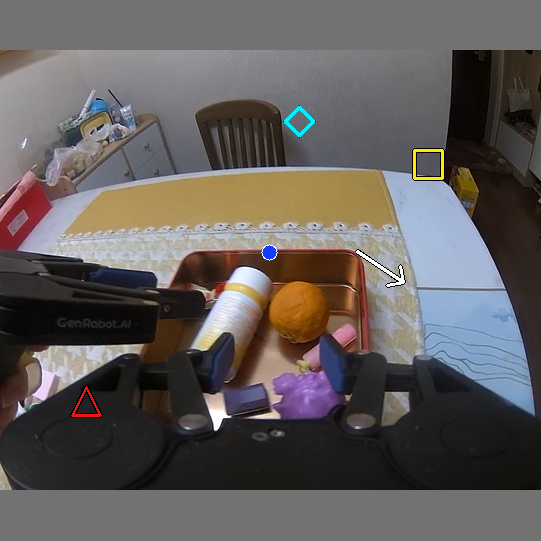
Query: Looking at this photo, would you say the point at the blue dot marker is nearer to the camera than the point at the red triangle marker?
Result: no
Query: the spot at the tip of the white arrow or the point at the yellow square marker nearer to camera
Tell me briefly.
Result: The spot at the tip of the white arrow is closest.
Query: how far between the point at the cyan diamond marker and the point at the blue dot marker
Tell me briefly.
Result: My estimate is 39.2 inches.
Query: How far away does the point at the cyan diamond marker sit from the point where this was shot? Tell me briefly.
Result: Somewhere near 42.0 inches.
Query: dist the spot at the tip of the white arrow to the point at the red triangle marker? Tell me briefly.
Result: About 12.4 inches apart.
